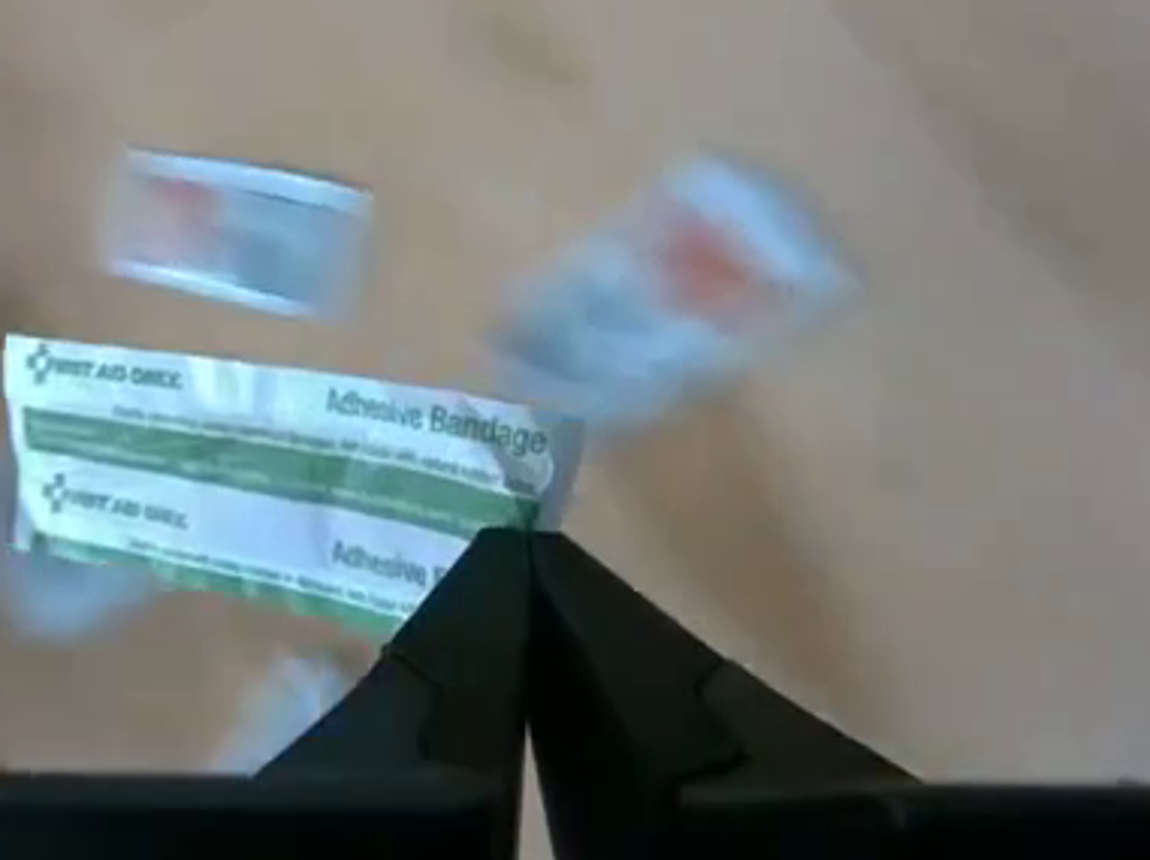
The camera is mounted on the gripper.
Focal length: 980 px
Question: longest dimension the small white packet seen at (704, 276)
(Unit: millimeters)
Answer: I'd say 60 mm.

